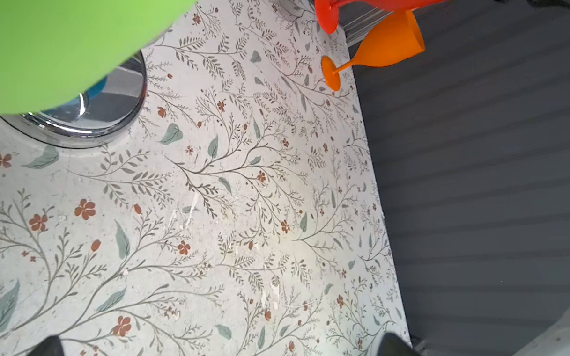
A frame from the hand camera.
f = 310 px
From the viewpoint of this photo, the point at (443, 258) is 30.3 in away.
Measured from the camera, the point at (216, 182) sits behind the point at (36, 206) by 6.4 in.
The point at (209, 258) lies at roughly 13.1 in from the camera.
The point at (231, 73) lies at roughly 17.1 in from the camera.
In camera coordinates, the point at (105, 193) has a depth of 9.9 in.
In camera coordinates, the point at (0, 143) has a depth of 7.6 in.
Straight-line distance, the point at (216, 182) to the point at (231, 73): 6.2 in.
